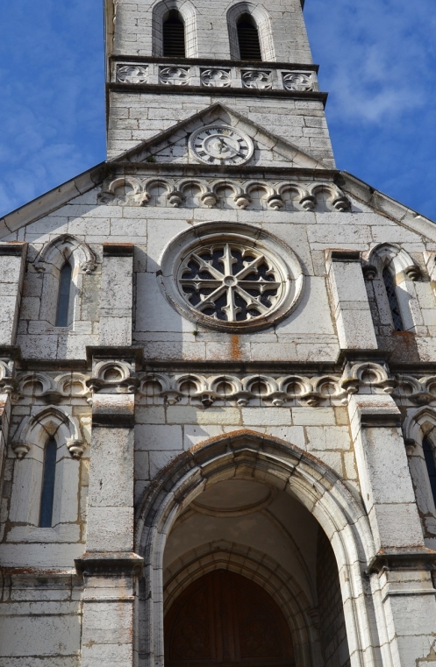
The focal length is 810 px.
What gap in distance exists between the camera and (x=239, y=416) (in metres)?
10.7

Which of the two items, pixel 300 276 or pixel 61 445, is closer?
pixel 61 445

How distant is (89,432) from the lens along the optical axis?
10.4 metres

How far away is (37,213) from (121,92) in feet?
12.6

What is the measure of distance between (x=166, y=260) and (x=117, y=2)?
819cm

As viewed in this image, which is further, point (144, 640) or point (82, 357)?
point (82, 357)

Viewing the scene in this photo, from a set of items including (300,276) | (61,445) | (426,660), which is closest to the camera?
(426,660)

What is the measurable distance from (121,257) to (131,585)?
4.90m

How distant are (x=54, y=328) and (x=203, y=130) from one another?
510cm

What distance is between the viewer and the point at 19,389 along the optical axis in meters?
10.7

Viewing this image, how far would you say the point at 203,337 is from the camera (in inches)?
453

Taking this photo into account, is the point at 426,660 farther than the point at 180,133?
No

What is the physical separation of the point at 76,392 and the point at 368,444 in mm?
3874

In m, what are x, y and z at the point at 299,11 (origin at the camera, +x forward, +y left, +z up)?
(18.13, -1.80, 7.08)

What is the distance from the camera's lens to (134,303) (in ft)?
38.5

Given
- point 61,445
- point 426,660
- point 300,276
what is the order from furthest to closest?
point 300,276 → point 61,445 → point 426,660

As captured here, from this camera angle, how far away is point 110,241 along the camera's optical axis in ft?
41.1

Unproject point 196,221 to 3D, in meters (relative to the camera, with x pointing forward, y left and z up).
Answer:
(12.92, 0.35, 1.77)

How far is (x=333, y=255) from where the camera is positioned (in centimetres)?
1230

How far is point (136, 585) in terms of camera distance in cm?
903

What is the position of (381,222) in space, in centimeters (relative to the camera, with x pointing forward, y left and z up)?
(1335, -267, 182)

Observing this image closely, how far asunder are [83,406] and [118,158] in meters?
4.74

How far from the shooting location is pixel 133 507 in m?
9.57
